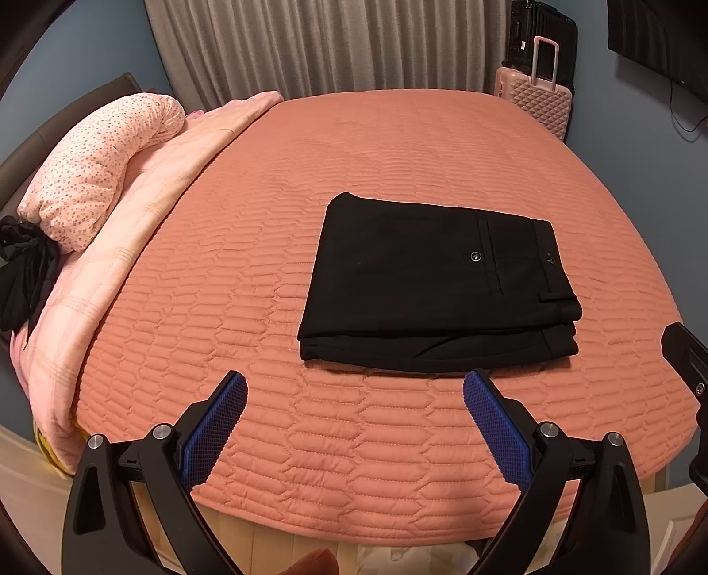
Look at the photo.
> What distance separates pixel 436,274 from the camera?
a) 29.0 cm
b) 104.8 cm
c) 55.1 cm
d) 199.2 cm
a)
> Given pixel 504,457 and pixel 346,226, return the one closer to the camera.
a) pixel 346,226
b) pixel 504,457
b)
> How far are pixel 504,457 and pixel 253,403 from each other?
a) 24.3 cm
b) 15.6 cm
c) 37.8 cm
a)
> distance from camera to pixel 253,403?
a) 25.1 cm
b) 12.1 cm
a)
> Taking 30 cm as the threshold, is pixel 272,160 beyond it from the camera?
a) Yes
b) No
a)
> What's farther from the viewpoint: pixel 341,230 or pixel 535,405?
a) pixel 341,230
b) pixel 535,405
a)
